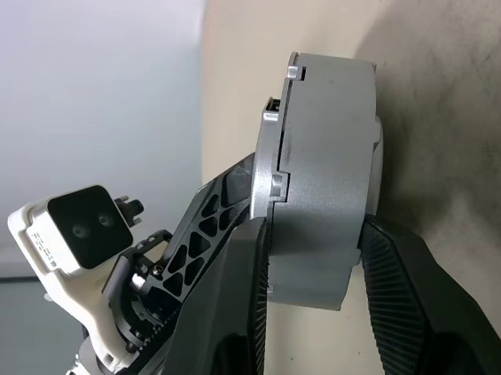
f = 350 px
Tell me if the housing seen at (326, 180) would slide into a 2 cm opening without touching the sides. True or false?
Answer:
false
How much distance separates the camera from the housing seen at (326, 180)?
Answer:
about 9.1 cm
